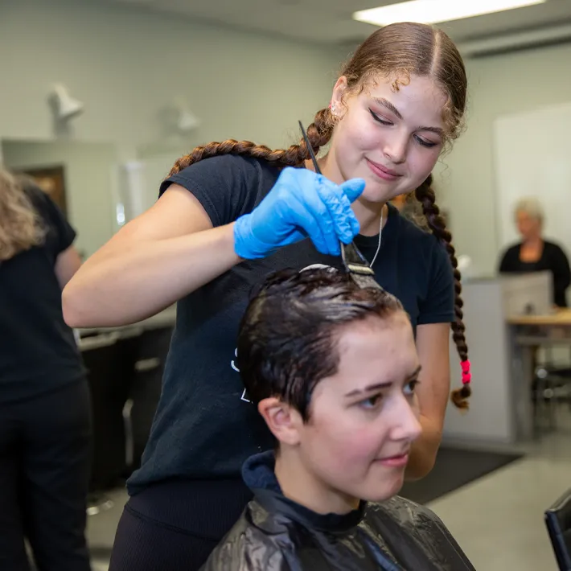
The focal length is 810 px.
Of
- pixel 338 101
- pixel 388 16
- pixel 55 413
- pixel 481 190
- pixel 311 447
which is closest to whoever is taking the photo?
pixel 311 447

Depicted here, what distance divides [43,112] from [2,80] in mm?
284

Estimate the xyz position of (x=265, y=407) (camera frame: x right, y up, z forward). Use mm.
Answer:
(-24, -149, 992)

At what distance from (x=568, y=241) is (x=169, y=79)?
3.25m

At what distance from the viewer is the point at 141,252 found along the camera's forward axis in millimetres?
954

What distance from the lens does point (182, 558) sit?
1107mm

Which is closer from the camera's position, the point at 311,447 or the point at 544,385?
the point at 311,447

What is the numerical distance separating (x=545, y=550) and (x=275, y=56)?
4082 mm

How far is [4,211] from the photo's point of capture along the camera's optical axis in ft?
6.72

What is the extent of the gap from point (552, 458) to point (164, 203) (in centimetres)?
365

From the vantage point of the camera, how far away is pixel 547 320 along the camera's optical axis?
4438mm

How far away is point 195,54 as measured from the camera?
5.30 m

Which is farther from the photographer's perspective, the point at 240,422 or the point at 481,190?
the point at 481,190

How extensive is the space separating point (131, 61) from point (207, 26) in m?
0.75

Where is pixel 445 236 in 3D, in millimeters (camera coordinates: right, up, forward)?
(266, 82, 1349)

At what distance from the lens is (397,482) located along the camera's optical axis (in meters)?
0.97

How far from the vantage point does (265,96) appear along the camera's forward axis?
5.86 metres

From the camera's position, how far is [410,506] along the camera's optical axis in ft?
4.07

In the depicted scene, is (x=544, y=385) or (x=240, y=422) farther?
(x=544, y=385)

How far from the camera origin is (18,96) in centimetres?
423

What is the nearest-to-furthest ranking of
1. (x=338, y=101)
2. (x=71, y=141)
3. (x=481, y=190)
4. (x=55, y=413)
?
(x=338, y=101) < (x=55, y=413) < (x=71, y=141) < (x=481, y=190)

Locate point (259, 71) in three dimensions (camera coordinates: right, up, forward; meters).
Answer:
(-0.19, 1.54, 5.81)

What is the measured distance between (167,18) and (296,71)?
1.33 meters
